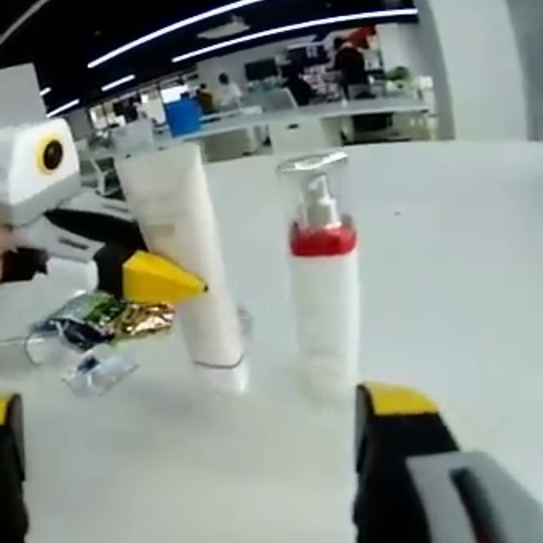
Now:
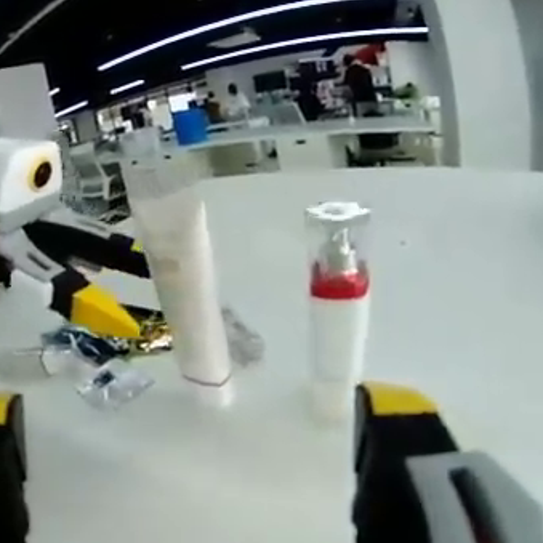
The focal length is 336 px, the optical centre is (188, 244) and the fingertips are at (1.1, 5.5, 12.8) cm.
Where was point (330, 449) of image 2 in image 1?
[326, 428]
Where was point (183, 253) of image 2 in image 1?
[179, 216]
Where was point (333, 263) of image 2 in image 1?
[313, 217]
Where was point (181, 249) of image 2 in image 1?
[177, 210]
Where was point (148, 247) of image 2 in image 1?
[140, 213]
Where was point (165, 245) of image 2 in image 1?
[159, 208]
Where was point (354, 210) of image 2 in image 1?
[333, 156]
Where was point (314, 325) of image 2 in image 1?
[297, 289]
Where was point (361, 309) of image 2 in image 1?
[348, 267]
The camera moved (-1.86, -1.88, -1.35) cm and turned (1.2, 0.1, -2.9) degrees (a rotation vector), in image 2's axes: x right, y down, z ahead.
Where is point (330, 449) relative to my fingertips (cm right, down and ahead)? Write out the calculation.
In image 1: (326, 428)
Lens distortion: too large to triangulate
Estimated depth ≈ 19.8 cm
Right of the camera ≈ 10.6 cm
Down from the camera ≈ 15.2 cm
Offset = (right, down, depth) − fingertips = (10.6, 15.2, 19.8) − (1.1, 5.5, 12.8) = (9.5, 9.7, 7.0) cm
Between the fingers? no
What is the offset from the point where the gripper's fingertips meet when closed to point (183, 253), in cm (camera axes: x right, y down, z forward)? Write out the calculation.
In image 1: (179, 216)
Lens distortion: small
Without the rotation = (179, 216) rotated by (-1.2, -0.1, 2.9) degrees = (180, 223)
Disparity in y = 223 − 253 = -30 px
Pixels from centre = 223 − 244 = -21 px
Depth = (focal length × move down − pixels from centre × move ahead) / disparity = (336 × (-1.88) − (-21) × (-1.35)) / (-30) = (-631.68 − 28.35) / (-30) = -660.03 / (-30) = 22.0 cm
Right of the camera = (x − centre x) × depth / focal length = (183 − 188) × 22.0 / 336 = -0.3 cm
Down from the camera = (y − centre y) × depth / focal length = (253 − 244) × 22.0 / 336 = 0.6 cm
Offset = (right, down, depth) − fingertips = (-0.3, 0.6, 22.0) − (1.1, 5.5, 12.8) = (-1.4, -4.9, 9.2) cm
Between the fingers? no
